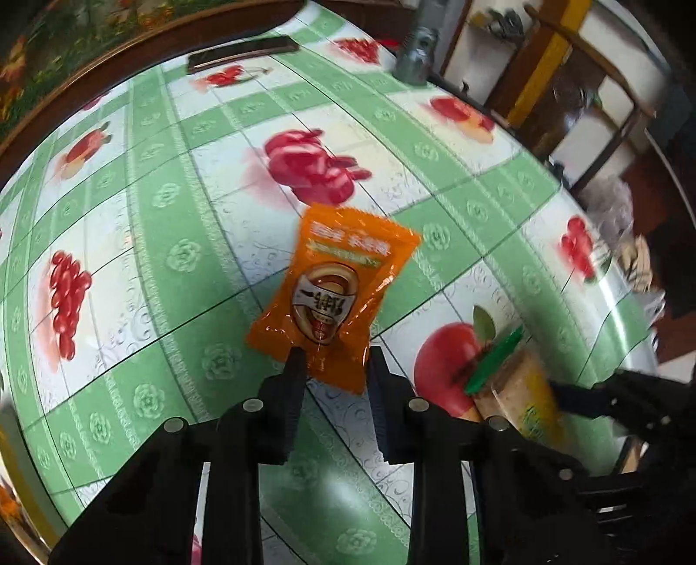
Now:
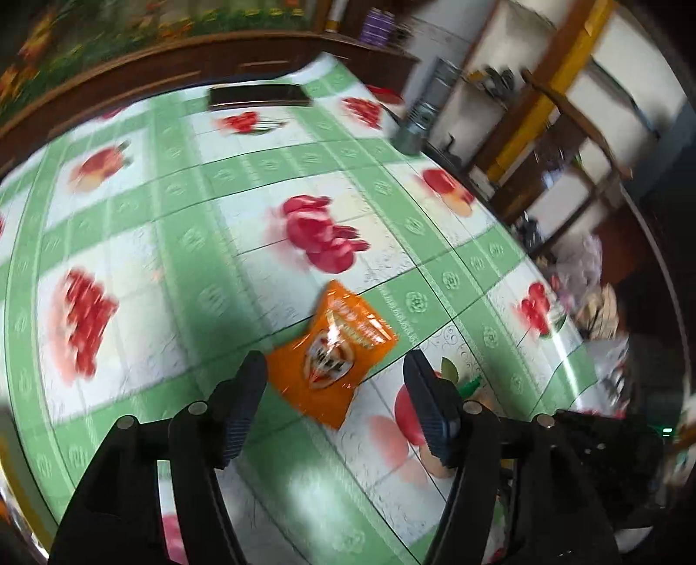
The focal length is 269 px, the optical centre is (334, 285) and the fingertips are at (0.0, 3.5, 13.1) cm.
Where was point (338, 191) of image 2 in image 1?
[331, 122]
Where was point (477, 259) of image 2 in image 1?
[506, 189]
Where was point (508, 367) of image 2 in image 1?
[553, 318]
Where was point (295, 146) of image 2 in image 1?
[280, 87]
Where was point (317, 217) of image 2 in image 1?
[307, 150]
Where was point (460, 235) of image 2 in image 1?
[482, 162]
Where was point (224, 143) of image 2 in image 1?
[203, 98]
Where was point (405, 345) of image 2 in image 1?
[425, 290]
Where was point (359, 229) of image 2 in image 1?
[358, 158]
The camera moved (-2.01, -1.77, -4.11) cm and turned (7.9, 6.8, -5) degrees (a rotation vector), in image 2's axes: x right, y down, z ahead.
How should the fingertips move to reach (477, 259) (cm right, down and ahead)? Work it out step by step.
Same point in image 1: (506, 189)
Lens distortion: too large to triangulate
Estimated depth ≈ 26.6 cm
Right of the camera ≈ 15.8 cm
Down from the camera ≈ -2.9 cm
From the fingertips = (right, down, depth) − fingertips = (15.8, -2.9, 26.6) − (0.0, 3.5, 13.1) = (15.8, -6.4, 13.5) cm
Between the fingers? no
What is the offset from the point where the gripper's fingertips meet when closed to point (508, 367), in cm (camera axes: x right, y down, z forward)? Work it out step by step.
Same point in image 1: (553, 318)
Lens distortion: too large to triangulate
Estimated depth ≈ 21.0 cm
Right of the camera ≈ 16.7 cm
Down from the camera ≈ 7.9 cm
From the fingertips = (right, down, depth) − fingertips = (16.7, 7.9, 21.0) − (0.0, 3.5, 13.1) = (16.7, 4.4, 7.9) cm
Between the fingers? no
